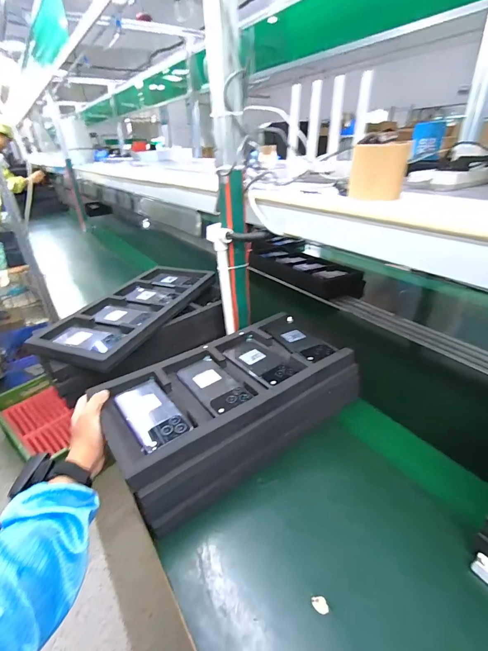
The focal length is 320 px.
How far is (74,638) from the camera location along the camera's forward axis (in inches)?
36.93

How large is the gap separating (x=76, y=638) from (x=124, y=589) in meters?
0.153

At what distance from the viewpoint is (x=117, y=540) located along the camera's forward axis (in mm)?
1150

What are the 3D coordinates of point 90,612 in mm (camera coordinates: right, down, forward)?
(-467, 873, 987)

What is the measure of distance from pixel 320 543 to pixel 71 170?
269.8 cm

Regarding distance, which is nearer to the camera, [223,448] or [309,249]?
[223,448]

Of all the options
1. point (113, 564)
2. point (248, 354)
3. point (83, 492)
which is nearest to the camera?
point (83, 492)

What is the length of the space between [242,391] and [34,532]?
1.048 feet

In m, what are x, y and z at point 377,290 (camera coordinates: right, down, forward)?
(0.738, -0.193, 1.794)

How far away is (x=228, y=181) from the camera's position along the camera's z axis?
0.648 metres

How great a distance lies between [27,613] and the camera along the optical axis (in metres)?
0.293

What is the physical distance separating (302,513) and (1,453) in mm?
1745

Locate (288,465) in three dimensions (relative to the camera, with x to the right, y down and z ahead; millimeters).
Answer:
(76, 241, 559)

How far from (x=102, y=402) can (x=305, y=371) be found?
0.346 m

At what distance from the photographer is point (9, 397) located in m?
1.629

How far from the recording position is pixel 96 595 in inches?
40.32

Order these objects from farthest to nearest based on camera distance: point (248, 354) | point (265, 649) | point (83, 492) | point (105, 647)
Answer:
1. point (105, 647)
2. point (248, 354)
3. point (83, 492)
4. point (265, 649)

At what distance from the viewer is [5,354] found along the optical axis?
2.019 m

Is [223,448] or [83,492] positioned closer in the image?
[83,492]

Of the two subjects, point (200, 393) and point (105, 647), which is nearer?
point (200, 393)

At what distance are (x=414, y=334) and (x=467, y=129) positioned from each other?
2.251 feet

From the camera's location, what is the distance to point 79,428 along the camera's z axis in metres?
0.480

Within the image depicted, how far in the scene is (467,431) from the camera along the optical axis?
46.13 inches
